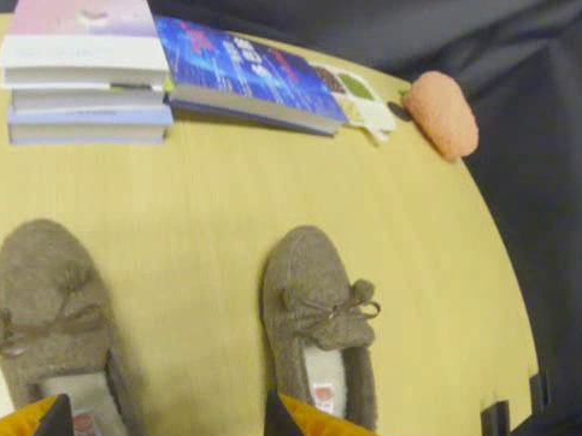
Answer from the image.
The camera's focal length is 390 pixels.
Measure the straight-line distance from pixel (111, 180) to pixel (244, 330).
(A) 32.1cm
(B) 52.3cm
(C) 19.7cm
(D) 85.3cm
C
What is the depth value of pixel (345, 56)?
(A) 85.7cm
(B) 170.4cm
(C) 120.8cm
A
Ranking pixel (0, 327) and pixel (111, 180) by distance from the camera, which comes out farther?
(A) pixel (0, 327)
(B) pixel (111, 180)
B
